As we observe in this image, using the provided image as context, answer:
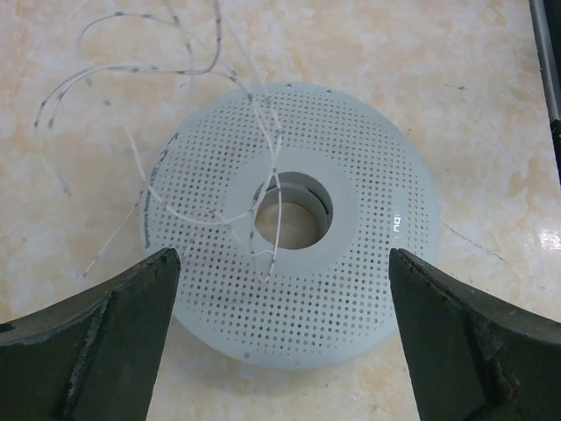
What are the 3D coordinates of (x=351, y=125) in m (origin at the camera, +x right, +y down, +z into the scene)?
(0.052, -0.061, 0.274)

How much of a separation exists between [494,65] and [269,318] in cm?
34.5

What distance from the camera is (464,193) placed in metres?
0.334

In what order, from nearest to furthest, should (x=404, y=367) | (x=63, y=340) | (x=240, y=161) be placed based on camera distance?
(x=63, y=340), (x=240, y=161), (x=404, y=367)

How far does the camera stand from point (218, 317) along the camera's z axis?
0.228 m

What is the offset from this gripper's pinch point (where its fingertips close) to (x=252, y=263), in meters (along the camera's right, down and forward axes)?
(-0.019, 0.014, 0.090)

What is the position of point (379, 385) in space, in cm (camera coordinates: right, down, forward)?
(7.5, 13.1, 28.2)

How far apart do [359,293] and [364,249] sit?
0.028m

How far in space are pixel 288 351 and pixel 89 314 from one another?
6.27 inches

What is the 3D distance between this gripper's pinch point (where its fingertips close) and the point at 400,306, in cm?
4.7

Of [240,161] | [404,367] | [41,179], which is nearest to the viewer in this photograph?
[240,161]

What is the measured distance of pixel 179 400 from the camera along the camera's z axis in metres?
0.272

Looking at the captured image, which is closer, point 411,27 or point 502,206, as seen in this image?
point 502,206

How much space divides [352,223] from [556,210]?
21.5 centimetres

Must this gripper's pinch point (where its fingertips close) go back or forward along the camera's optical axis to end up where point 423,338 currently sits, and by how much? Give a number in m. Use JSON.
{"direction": "back", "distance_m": 0.038}

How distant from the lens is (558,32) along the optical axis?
15.23 inches

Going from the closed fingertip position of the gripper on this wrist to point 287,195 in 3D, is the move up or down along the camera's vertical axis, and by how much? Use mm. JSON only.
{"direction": "up", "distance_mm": 32}

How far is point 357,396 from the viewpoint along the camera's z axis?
0.279m

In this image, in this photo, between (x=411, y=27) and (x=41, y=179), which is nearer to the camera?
(x=41, y=179)

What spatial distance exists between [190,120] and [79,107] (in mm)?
143

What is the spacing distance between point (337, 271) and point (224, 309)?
0.241 ft

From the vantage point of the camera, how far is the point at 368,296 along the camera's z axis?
0.777 ft

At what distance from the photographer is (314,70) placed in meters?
0.367

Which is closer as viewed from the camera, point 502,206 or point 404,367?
point 404,367

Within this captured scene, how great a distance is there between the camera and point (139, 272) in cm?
11.6

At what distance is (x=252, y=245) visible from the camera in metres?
0.243

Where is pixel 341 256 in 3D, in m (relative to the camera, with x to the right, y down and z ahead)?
(0.039, 0.030, 0.244)
